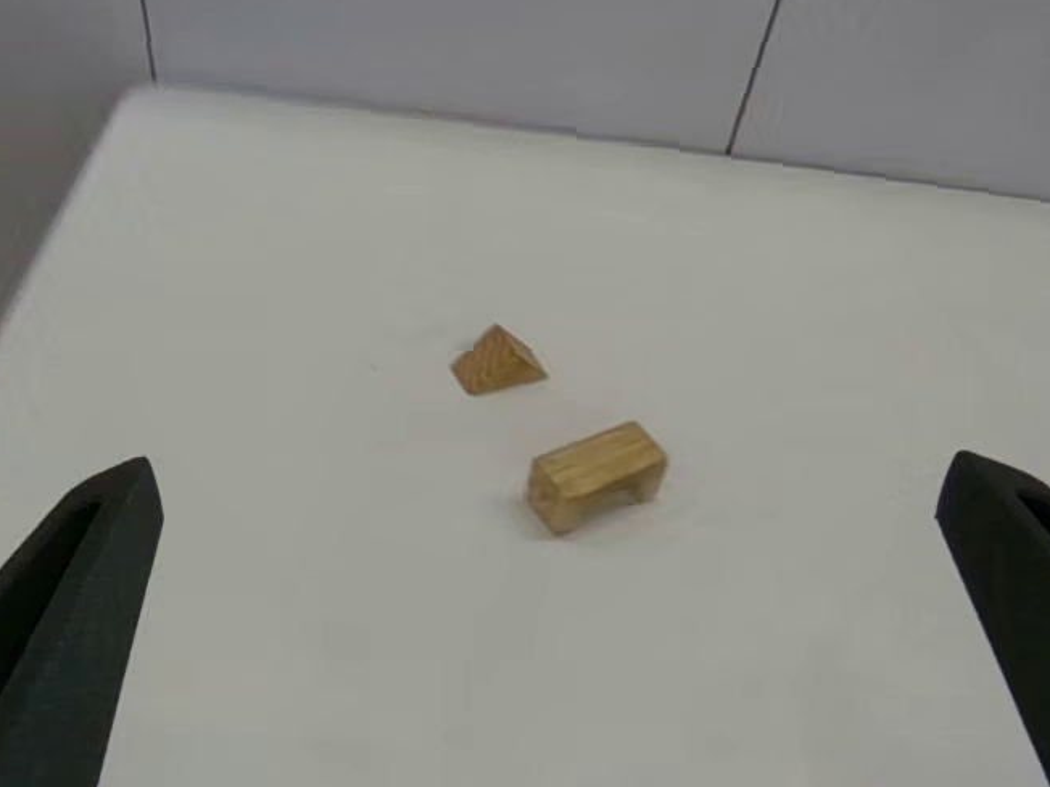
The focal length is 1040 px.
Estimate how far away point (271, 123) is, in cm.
67.9
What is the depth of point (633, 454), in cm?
49.2
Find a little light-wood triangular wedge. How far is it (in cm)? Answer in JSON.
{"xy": [500, 361], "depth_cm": 54.3}
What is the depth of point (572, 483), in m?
0.476
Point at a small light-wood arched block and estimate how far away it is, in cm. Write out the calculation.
Location: (598, 475)
Endpoints: (529, 505), (663, 449)
Size in the image = √((663 − 529)² + (505 − 449)²) = 145 px
Real size ≈ 6.9 cm
Distance = focal length × real size / size in the image = 1040 × 6.9 / 145 = 49.5 cm
